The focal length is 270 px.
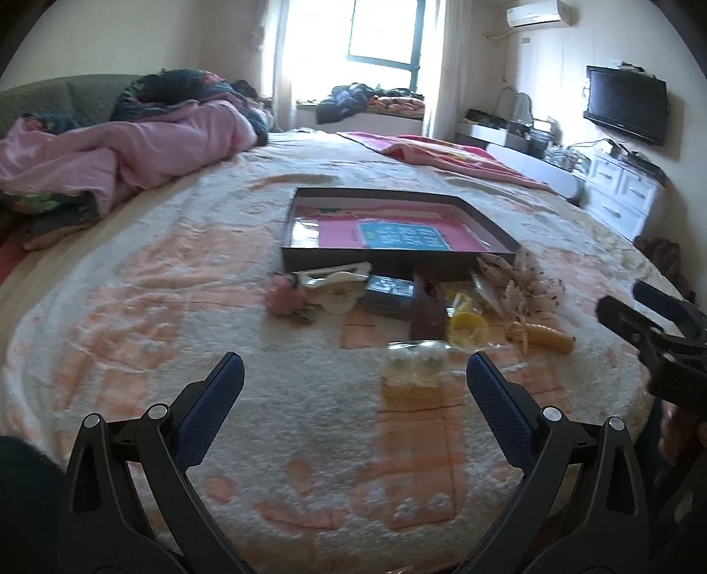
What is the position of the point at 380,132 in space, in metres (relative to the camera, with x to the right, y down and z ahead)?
(0.301, -1.608, 2.618)

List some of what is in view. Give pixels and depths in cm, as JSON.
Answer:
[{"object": "fluffy cream-and-peach bed blanket", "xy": [186, 336], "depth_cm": 19.4}]

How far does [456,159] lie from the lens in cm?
105.4

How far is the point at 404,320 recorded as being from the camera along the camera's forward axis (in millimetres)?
235

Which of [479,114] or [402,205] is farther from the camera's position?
[479,114]

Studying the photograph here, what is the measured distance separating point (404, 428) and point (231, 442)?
108 millimetres

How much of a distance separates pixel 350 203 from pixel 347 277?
263mm

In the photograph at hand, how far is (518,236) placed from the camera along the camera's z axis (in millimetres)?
447

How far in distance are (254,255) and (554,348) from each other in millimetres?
345

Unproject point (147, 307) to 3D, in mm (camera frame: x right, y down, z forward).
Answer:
(-206, 26, 216)

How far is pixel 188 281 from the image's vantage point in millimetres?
257

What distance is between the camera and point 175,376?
6.34 inches

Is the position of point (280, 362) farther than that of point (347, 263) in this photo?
No

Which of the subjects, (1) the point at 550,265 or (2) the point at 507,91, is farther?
(2) the point at 507,91

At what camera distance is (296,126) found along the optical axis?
2.458m

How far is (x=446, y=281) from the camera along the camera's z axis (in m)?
0.298

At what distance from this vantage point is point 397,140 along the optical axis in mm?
1359

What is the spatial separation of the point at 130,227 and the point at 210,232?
7.75 inches
